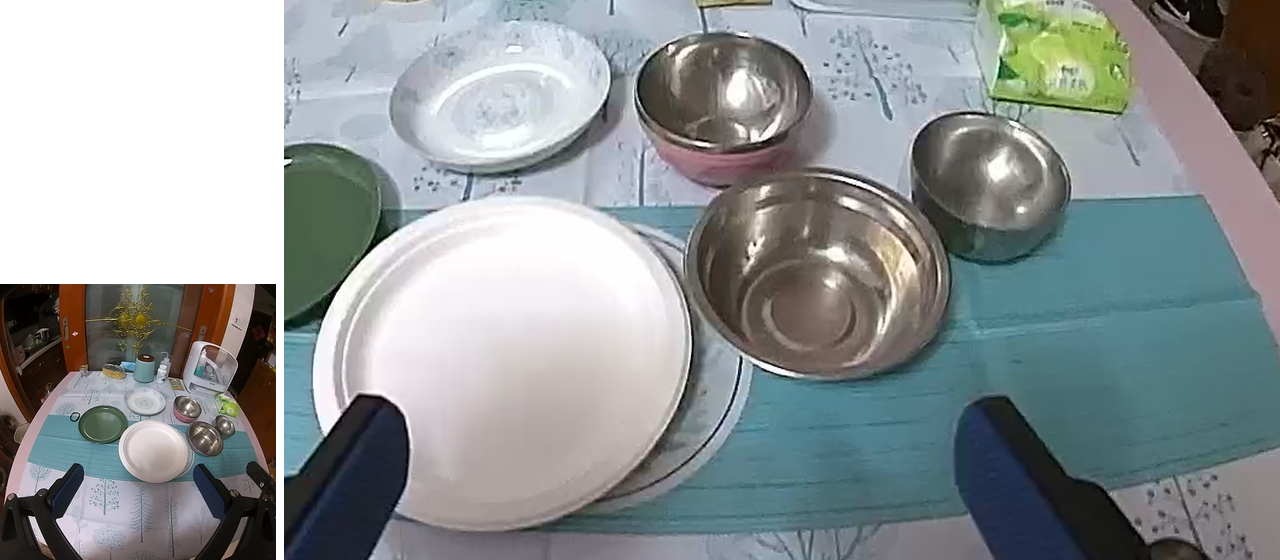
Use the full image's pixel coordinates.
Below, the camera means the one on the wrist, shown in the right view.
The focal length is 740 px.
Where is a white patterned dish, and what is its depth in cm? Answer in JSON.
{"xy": [497, 94], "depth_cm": 58.4}
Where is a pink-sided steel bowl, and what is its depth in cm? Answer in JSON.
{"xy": [723, 100], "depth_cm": 52.4}
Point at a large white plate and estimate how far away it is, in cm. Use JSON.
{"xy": [504, 356], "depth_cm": 42.3}
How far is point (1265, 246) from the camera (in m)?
0.460
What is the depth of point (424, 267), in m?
0.463
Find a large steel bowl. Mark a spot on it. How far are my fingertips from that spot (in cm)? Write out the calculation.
Where the fingertips would meet: at (688, 399), depth ≈ 12.9 cm
Large steel bowl: at (818, 271), depth ≈ 45.7 cm
Ahead = object depth − fingertip depth = 45.7 − 12.9 = 32.8 cm
Right of the fingertips ≈ 8.5 cm
Down from the fingertips ≈ 1.1 cm
Total distance = √(ahead² + right² + down²) = √(32.8² + 8.5² + 1.1²) = 33.9 cm
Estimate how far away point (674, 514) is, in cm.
35.6
